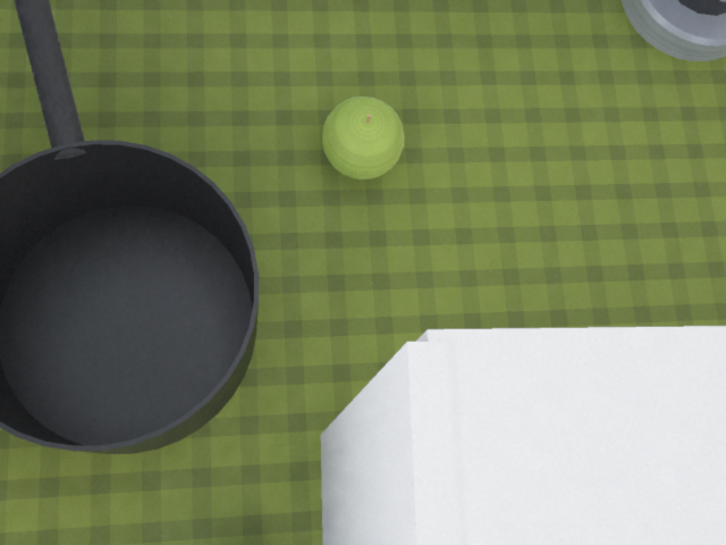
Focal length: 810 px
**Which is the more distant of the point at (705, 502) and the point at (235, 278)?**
The more distant is the point at (235, 278).

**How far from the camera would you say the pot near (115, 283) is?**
Maybe 62.2 cm.

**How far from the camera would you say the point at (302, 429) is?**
Estimated at 61.3 cm.

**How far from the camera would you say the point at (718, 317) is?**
Roughly 67.5 cm.

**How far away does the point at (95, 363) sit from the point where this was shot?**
60.5 cm, roughly.

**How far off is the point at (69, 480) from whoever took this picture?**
Roughly 58.5 cm from the viewpoint.

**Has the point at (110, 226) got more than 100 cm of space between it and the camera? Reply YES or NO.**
NO

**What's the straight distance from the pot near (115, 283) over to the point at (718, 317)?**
Just about 48.8 cm.

